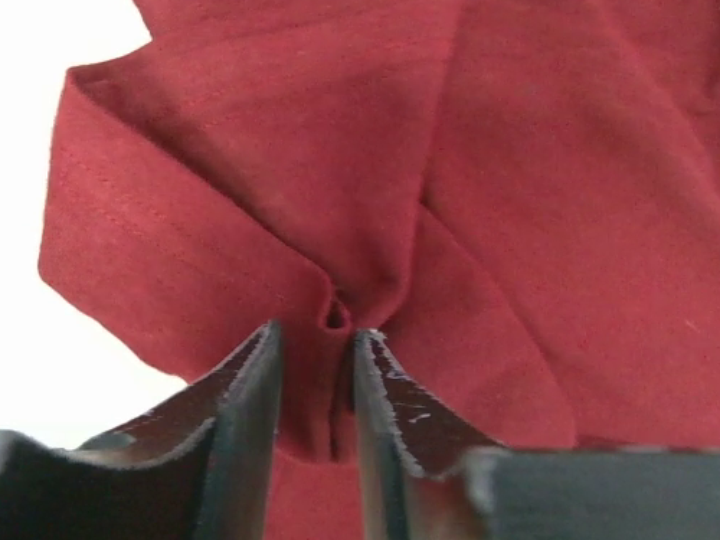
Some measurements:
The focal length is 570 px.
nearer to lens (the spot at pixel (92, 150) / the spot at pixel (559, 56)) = the spot at pixel (92, 150)
